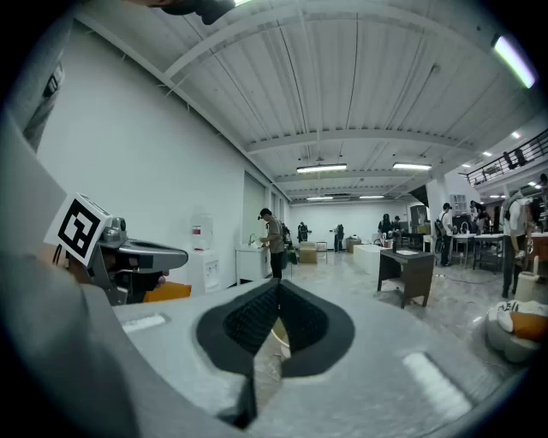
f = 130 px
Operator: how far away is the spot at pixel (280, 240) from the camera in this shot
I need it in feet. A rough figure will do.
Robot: 8 ft
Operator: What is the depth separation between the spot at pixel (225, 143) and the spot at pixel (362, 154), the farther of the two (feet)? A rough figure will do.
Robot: 2 ft
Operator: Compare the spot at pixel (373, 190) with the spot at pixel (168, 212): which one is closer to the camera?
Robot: the spot at pixel (168, 212)
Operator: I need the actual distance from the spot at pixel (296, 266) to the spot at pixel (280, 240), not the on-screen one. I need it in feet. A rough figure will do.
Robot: 7 ft
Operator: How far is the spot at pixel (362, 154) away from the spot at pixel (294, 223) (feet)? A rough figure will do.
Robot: 12 ft
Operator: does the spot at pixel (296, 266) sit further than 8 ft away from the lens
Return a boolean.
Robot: true
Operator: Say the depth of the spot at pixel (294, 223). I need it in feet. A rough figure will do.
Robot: 18 ft
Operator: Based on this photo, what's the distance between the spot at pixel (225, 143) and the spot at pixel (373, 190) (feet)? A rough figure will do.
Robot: 18 ft
